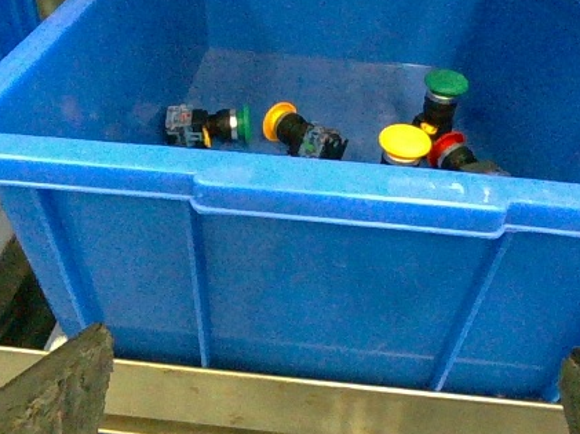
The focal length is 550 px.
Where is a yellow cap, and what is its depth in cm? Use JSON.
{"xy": [404, 142], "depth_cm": 47.4}
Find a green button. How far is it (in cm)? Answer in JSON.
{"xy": [453, 87], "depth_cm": 49.9}
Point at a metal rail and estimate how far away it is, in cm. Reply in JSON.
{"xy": [178, 404], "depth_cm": 31.9}
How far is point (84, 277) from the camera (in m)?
0.28
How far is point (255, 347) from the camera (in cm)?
30.2
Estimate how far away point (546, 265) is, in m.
0.24
